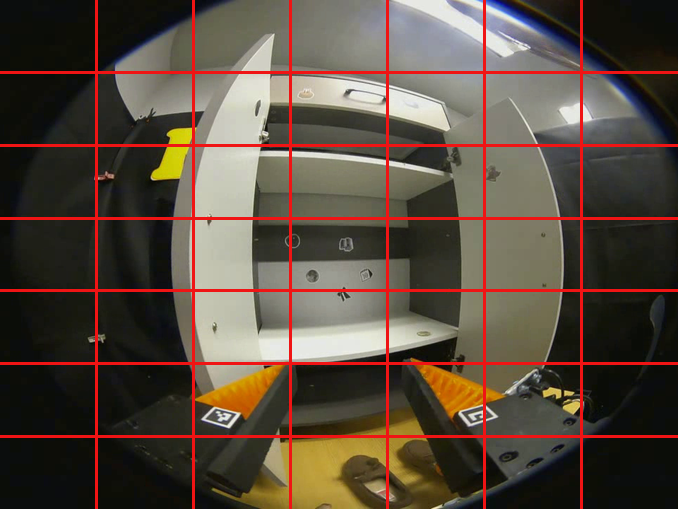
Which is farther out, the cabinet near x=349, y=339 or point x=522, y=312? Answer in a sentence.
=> Between the cabinet near x=349, y=339 and point x=522, y=312, the greater distance from the camera belongs to the cabinet near x=349, y=339.
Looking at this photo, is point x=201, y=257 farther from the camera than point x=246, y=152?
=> No.
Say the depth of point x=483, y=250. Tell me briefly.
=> The range from the camera to point x=483, y=250 is 41.9 cm.
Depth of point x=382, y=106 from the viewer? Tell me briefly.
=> In camera coordinates, point x=382, y=106 has a depth of 46.3 cm.
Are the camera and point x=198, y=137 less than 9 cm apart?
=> No.
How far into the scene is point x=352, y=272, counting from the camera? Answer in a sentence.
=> Relative to the camera, point x=352, y=272 sits at a depth of 70.7 cm.
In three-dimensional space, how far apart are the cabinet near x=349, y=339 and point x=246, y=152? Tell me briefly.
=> Straight-line distance, the cabinet near x=349, y=339 to point x=246, y=152: 47.4 cm.
